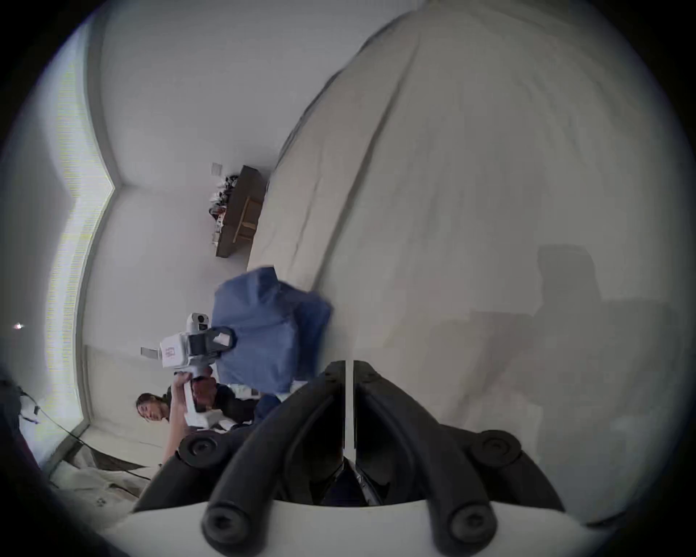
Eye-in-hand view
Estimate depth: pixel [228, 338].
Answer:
roughly 29.8cm
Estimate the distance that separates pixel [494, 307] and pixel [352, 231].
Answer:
roughly 24.2cm
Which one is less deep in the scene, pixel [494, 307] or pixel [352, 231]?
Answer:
pixel [494, 307]
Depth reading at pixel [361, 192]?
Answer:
roughly 33.1cm
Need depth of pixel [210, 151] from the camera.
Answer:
roughly 130.1cm
